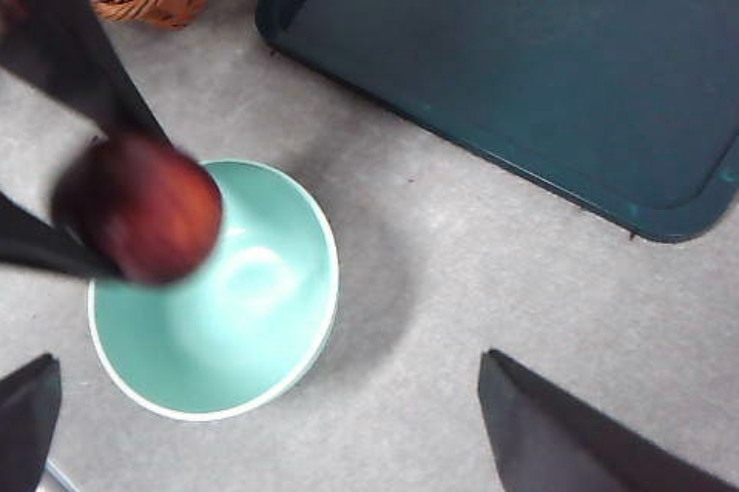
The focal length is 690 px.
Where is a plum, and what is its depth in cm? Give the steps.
Position in the image: (139, 207)
Edge pixels: (84, 155), (206, 259)
Size in the image = sqrt((206 - 84)^2 + (259 - 155)^2) = 160 px
True size: about 5.4 cm
Depth = focal length * true size / size in the image = 690 * 5.4 / 160 = 23.3 cm
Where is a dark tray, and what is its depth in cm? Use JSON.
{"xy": [520, 40], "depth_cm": 36.2}
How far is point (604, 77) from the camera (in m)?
0.341
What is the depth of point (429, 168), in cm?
35.7
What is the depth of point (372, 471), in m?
0.315
